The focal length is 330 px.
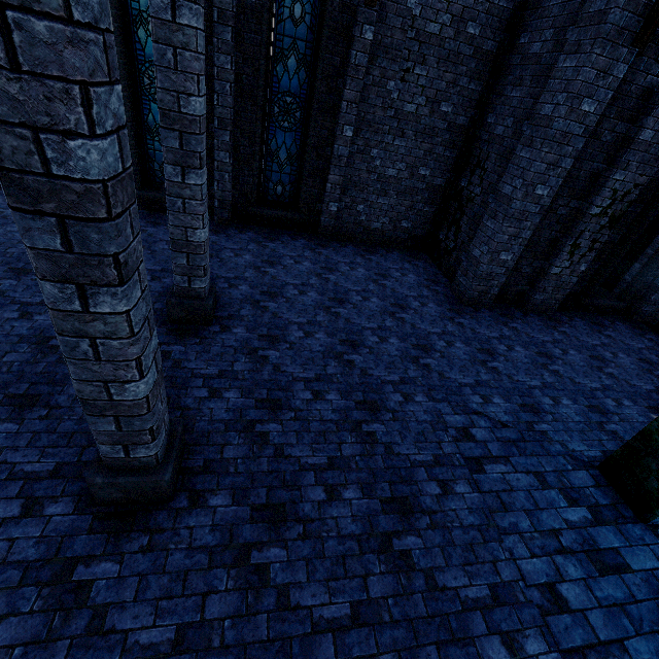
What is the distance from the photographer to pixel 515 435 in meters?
5.23

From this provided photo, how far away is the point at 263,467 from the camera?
3963 mm

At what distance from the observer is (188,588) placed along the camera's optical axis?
2941 millimetres

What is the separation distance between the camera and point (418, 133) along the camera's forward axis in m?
8.84

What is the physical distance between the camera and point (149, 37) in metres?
7.30

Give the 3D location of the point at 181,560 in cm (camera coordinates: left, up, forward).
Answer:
(139, -217, 309)

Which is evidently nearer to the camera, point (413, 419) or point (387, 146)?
point (413, 419)

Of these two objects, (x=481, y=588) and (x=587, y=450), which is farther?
(x=587, y=450)

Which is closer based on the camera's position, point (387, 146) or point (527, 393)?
point (527, 393)

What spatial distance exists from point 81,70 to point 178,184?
3.28 meters

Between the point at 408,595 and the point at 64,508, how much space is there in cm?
348

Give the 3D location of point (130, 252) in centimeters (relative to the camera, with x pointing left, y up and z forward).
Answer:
(125, 48, 207)

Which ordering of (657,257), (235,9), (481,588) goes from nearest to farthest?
1. (481,588)
2. (235,9)
3. (657,257)

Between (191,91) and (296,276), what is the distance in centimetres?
441

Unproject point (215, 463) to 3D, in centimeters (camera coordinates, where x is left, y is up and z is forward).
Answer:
(134, -159, 389)

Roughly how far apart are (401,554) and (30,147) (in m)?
4.36

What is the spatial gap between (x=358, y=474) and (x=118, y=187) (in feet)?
12.5

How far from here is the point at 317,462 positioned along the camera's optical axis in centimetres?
416

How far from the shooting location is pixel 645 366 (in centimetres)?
782

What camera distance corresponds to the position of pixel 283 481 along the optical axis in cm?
388

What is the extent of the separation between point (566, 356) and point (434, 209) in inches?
219

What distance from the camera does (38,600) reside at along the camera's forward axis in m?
2.69

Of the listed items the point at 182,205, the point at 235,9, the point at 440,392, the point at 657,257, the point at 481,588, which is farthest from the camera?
the point at 657,257
